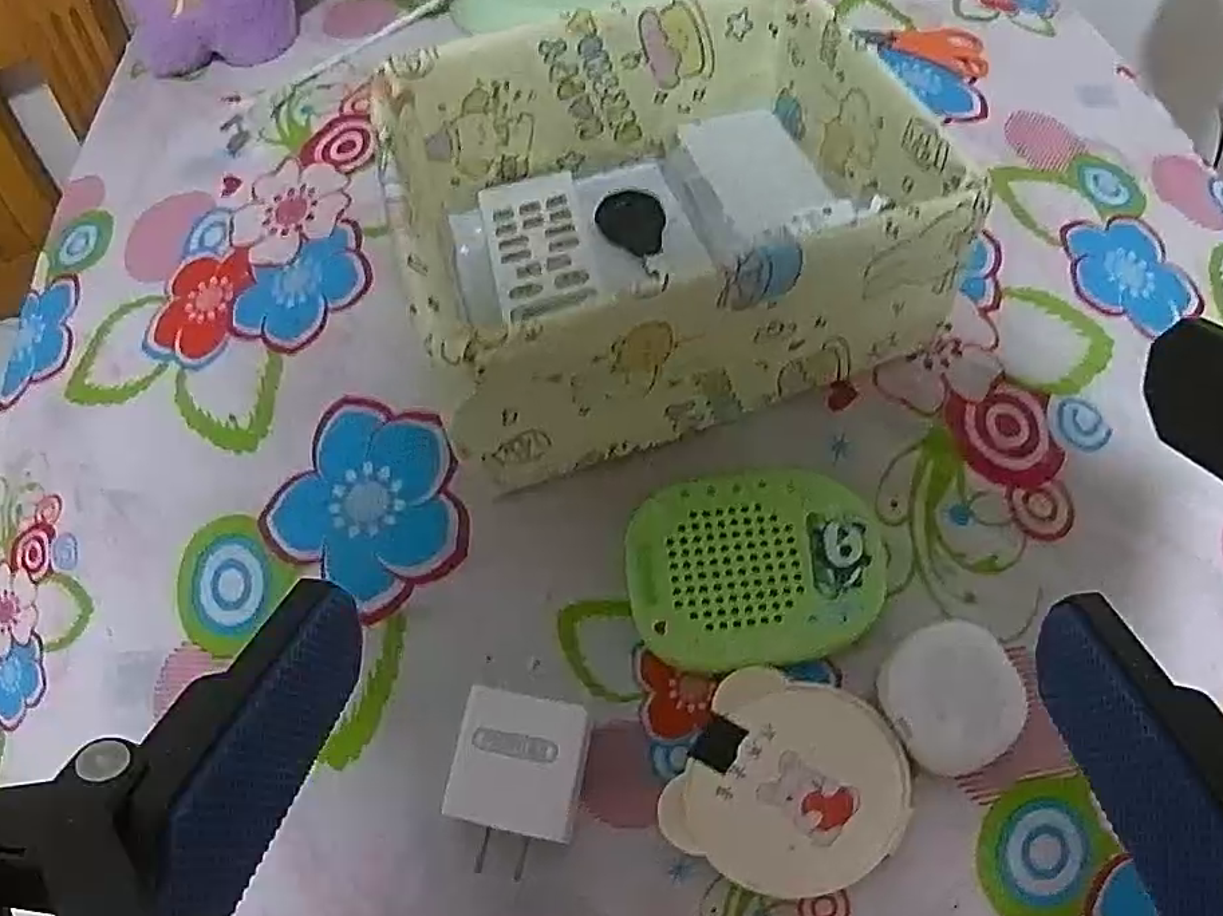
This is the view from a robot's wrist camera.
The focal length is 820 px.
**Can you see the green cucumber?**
no

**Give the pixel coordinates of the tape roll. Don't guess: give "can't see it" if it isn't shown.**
can't see it

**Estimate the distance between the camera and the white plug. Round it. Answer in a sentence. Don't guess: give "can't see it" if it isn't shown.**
It's about 9 inches away.

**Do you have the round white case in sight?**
yes

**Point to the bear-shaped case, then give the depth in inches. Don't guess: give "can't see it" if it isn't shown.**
x=792, y=790, 9 inches

